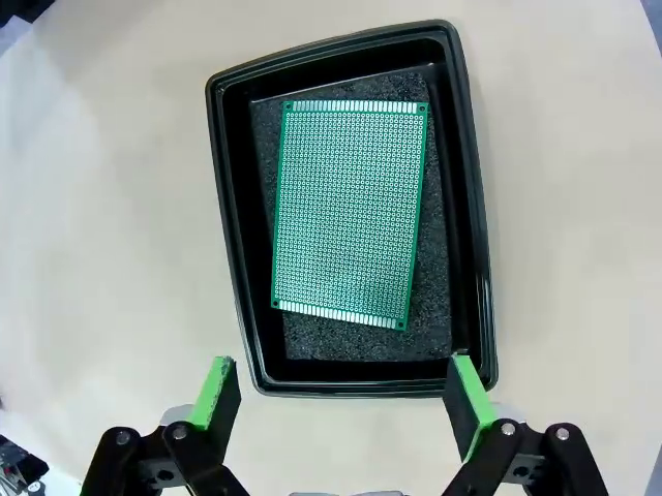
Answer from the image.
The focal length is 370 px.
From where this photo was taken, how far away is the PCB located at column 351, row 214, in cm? 19.6 cm
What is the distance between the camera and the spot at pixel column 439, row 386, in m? 0.182 m
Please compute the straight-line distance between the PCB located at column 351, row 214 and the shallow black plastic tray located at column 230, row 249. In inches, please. 2.7 in
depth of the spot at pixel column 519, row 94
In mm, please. 168 mm
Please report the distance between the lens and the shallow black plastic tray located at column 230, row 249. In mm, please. 201 mm
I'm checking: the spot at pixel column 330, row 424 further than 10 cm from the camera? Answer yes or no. Yes
